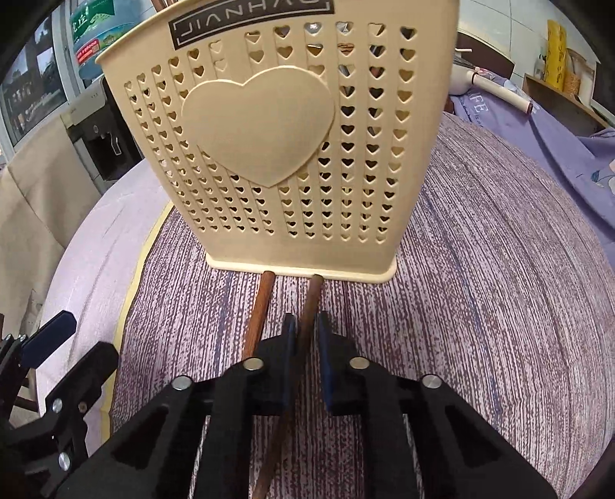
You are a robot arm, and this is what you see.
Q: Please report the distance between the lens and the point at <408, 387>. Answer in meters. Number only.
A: 0.069
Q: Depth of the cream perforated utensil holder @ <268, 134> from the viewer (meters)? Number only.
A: 0.074
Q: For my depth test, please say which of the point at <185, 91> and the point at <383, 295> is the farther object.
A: point at <383, 295>
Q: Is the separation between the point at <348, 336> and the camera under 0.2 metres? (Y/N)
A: Y.
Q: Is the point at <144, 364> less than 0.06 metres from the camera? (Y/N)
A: N.
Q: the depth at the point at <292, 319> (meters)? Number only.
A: 0.112
